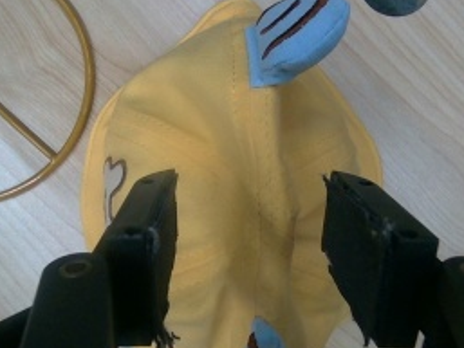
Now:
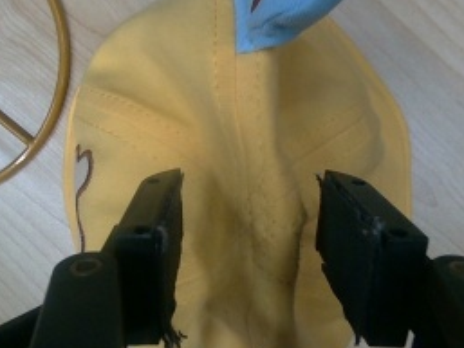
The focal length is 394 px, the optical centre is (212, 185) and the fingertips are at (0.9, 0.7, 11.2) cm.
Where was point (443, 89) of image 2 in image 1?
[409, 128]
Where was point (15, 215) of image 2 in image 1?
[33, 222]
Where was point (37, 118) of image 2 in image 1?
[61, 136]
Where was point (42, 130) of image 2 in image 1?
[64, 148]
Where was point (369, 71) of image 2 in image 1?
[348, 110]
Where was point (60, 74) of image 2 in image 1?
[85, 100]
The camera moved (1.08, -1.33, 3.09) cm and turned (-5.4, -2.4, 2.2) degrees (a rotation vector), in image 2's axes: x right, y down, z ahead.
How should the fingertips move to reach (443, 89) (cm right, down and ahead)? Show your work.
Same point in image 1: (409, 128)
Lens distortion: small
With the camera's turn undone = (409, 128) rotated by (5.4, 2.4, -2.2) degrees = (431, 79)
Parallax in x = 431 - 443 = -12 px
Pixels from centre = 431 - 212 = 219 px
Depth = (focal length * move right - pixels from centre * move ahead) / parallax = (394 * 1.08 - 219 * 3.09) / (-12) = (425.52 - 676.71) / (-12) = -251.19 / (-12) = 20.9 cm
Right of the camera = (x - centre x) * depth / focal length = (443 - 212) * 20.9 / 394 = 12.3 cm
Down from the camera = (y - centre y) * depth / focal length = (89 - 185) * 20.9 / 394 = -5.1 cm
From the fingertips = (right, down, depth) - fingertips = (12.3, -5.1, 20.9) - (0.9, 0.7, 11.2) = (11.4, -5.8, 9.7) cm
Would closing now pinch that exact spot? no
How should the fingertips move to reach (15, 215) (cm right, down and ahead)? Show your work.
Same point in image 1: (33, 222)
Lens distortion: small
With the camera's turn undone = (33, 222) rotated by (5.4, 2.4, -2.2) degrees = (54, 191)
Parallax in x = 54 - 15 = 39 px
Pixels from centre = 54 - 212 = -158 px
Depth = (focal length * move right - pixels from centre * move ahead) / parallax = (394 * 1.08 - (-158) * 3.09) / 39 = (425.52 - (-488.22)) / 39 = 913.74 / 39 = 23.4 cm
Right of the camera = (x - centre x) * depth / focal length = (15 - 212) * 23.4 / 394 = -11.7 cm
Down from the camera = (y - centre y) * depth / focal length = (215 - 185) * 23.4 / 394 = 1.8 cm
From the fingertips = (right, down, depth) - fingertips = (-11.7, 1.8, 23.4) - (0.9, 0.7, 11.2) = (-12.6, 1.1, 12.2) cm
Would closing now pinch that exact spot? no
